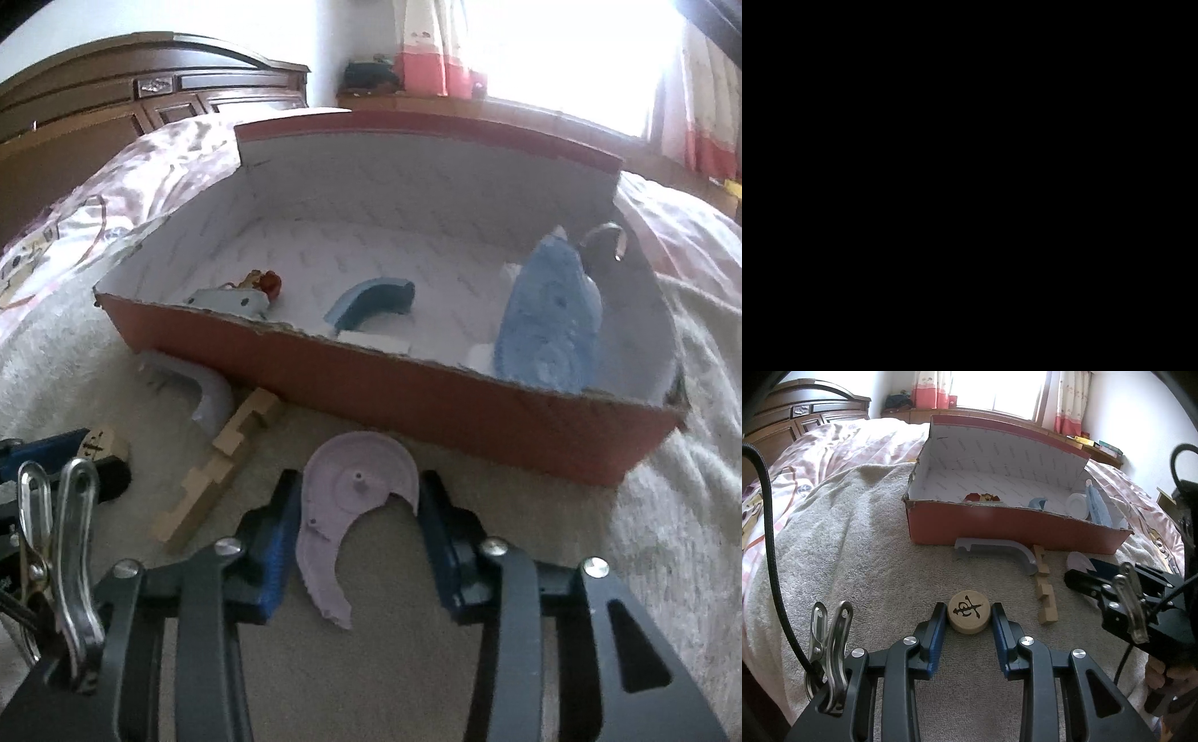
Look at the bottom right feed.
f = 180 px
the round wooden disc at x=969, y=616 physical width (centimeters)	2.9
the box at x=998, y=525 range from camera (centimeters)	13.9
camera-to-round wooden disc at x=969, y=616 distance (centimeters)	11.2
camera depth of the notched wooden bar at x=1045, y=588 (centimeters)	13.6
